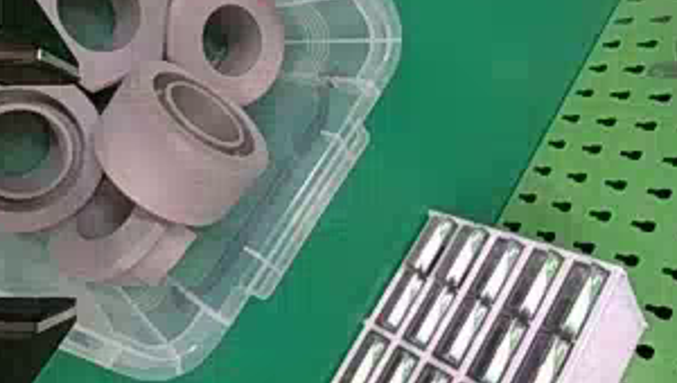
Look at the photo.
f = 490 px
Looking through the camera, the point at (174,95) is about 11.5 in away.
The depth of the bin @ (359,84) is 13.1 in.
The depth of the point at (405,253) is 24.7 in.
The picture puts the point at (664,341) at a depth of 22.4 in.
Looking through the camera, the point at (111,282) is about 11.7 in away.
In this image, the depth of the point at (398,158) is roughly 23.0 in.
